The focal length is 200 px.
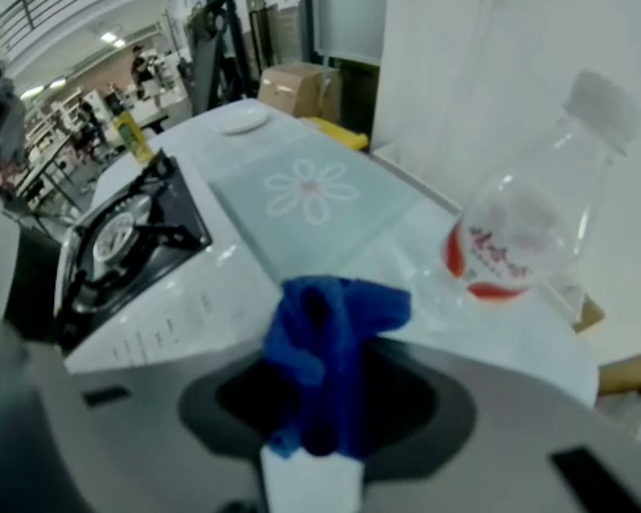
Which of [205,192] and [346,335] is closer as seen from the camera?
[346,335]

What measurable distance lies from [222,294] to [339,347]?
9.3 cm

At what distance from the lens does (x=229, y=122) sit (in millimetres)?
444

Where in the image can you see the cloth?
(335, 316)

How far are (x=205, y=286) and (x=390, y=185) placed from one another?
0.958 ft

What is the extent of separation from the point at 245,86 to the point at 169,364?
329.7 centimetres

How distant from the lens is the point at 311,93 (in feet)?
3.064

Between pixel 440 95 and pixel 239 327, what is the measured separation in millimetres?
901

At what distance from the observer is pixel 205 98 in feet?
2.002

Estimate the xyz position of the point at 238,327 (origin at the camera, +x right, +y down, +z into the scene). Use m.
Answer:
(-0.053, 0.047, 0.122)

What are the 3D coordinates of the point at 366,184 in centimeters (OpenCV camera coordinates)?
(7.5, -11.6, 30.2)

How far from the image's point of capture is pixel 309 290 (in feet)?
0.315

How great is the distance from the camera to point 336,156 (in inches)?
13.52

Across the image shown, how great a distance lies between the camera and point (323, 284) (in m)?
0.095

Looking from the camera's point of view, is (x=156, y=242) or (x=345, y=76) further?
(x=345, y=76)

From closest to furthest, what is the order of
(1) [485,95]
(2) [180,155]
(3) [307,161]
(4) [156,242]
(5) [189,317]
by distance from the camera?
(5) [189,317] < (4) [156,242] < (2) [180,155] < (3) [307,161] < (1) [485,95]

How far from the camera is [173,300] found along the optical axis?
5.13 inches

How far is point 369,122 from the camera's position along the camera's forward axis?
1.451 metres
